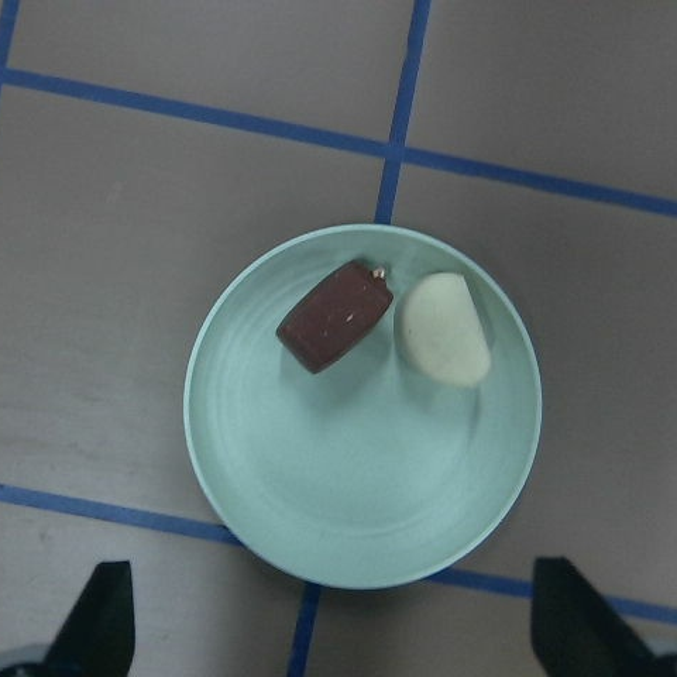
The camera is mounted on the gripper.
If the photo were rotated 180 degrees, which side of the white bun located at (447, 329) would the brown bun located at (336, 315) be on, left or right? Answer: right
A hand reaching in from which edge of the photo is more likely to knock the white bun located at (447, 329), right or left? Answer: right
